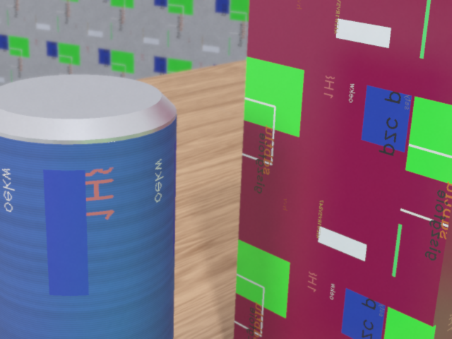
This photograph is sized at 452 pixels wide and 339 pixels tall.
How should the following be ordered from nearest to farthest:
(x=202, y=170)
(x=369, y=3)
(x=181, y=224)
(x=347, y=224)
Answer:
(x=369, y=3)
(x=347, y=224)
(x=181, y=224)
(x=202, y=170)

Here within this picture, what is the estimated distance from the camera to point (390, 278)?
24.4cm

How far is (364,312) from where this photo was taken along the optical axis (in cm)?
25.5

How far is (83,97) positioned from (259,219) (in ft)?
0.331

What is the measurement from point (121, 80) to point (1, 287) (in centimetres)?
6.6

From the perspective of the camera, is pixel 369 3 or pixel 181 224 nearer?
pixel 369 3

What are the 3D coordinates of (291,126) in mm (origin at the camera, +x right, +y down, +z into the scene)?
(22, -15, 259)

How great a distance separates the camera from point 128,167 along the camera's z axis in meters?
0.188

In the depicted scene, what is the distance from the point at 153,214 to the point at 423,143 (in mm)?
83

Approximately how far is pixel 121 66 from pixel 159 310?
2.825 meters

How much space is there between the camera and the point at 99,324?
199 millimetres

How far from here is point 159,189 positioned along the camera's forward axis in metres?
0.199

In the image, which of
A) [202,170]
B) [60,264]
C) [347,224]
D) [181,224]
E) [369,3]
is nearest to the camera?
[60,264]

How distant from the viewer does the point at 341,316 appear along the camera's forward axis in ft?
0.861

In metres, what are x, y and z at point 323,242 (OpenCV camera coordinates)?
(0.033, 0.025, 0.260)

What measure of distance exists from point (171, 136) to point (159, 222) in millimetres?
23

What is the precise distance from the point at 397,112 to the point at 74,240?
0.337 ft

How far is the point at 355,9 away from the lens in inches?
9.07

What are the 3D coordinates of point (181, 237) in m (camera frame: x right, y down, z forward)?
(-0.025, 0.038, 0.432)

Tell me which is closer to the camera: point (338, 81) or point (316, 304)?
point (338, 81)

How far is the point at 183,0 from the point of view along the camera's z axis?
277.4 centimetres

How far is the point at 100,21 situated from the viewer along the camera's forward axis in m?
2.952

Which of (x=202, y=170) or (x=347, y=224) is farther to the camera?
(x=202, y=170)
